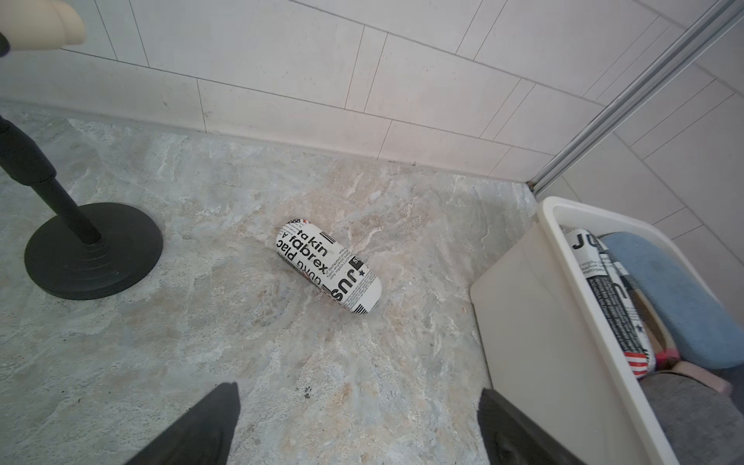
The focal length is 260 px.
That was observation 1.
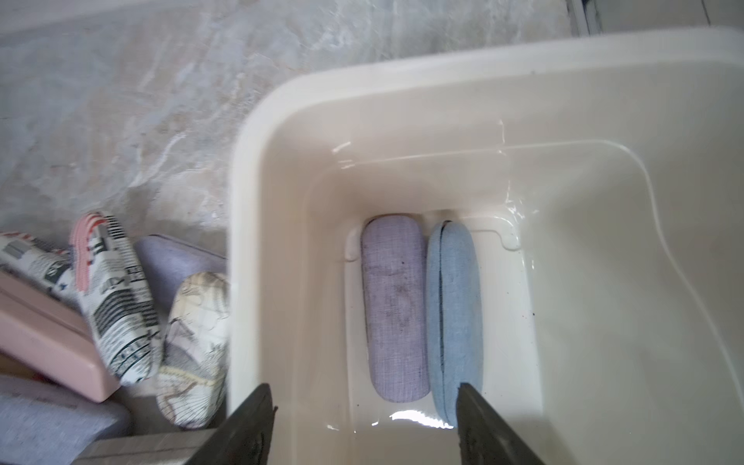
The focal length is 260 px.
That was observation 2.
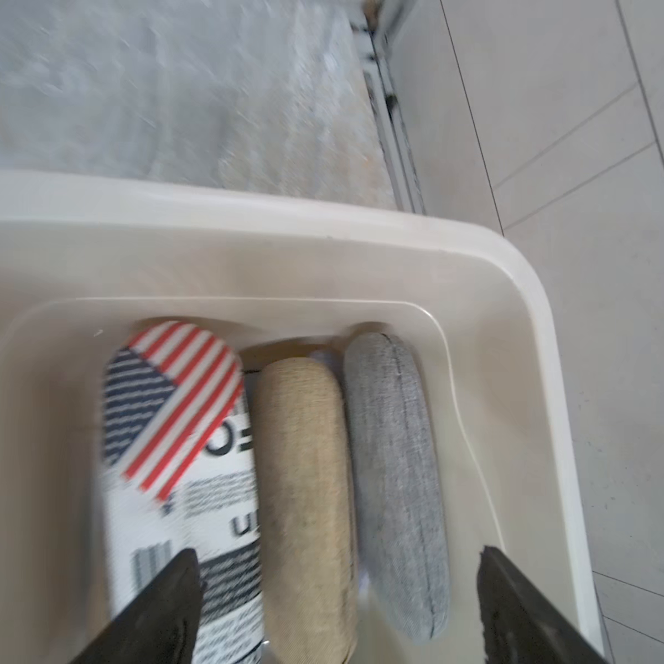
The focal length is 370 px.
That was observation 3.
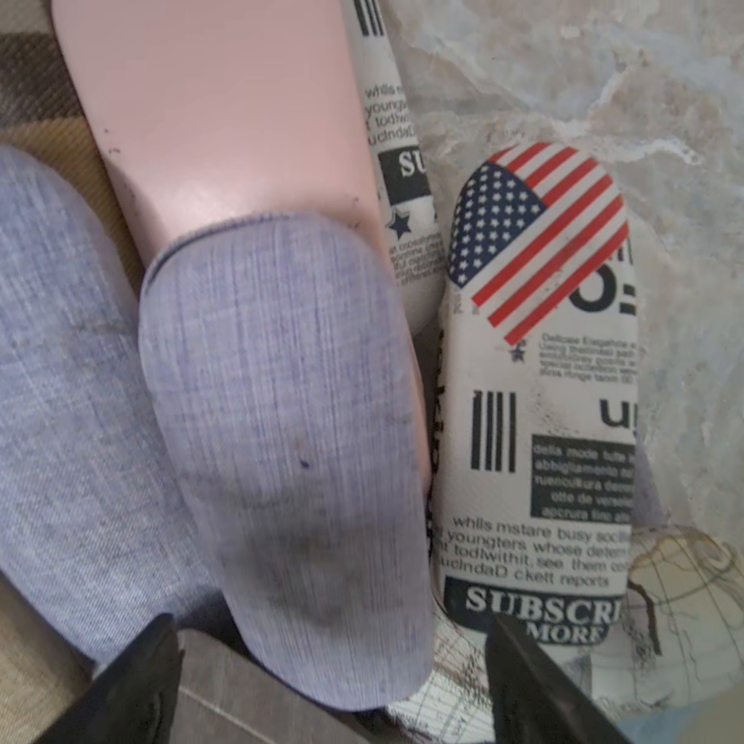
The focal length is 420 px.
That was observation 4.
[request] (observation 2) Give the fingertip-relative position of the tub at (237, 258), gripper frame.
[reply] left: 5 centimeters, up: 4 centimeters, forward: 3 centimeters
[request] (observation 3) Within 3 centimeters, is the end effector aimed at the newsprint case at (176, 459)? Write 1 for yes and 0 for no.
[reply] 0
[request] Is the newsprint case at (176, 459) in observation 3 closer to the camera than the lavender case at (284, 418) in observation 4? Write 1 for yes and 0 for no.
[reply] 0
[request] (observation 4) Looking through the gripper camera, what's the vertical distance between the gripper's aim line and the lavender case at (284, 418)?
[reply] up: 4 centimeters
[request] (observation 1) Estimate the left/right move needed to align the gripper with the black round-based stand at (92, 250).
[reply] left: 29 centimeters
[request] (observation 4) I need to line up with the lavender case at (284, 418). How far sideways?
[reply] left: 1 centimeter
